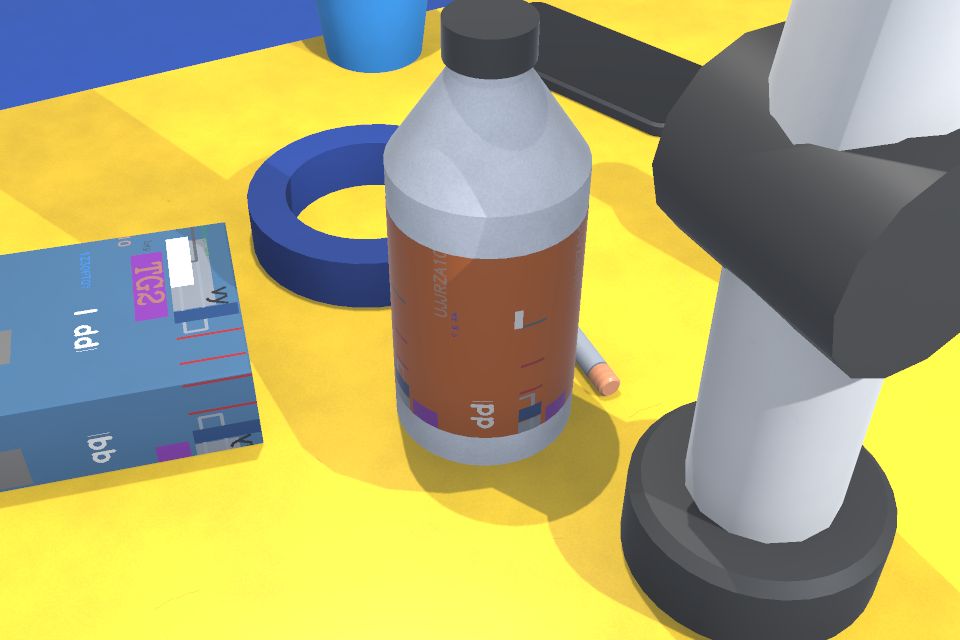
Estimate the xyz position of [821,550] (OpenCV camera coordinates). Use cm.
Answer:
(10.6, 7.1, 35.6)

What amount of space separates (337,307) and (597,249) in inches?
4.82

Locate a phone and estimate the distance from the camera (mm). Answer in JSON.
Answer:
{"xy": [609, 70], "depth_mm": 636}

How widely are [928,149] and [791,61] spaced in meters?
0.038

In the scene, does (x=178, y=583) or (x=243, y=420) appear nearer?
(x=178, y=583)

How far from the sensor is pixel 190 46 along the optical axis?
6.904ft

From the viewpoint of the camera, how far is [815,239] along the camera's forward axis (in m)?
0.269

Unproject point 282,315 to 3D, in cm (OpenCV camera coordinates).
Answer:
(-8.4, -0.2, 49.1)

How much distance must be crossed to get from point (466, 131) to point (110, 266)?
7.02 inches

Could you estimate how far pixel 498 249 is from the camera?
14.24 inches

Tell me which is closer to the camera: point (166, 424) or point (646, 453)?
point (646, 453)

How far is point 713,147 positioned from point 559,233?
0.084 metres

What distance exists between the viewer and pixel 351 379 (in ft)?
1.514

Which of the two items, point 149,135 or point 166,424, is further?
point 149,135

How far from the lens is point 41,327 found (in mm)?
426

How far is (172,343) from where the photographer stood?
0.420 meters

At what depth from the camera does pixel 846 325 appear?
0.273m

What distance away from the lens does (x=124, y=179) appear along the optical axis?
1.857 feet
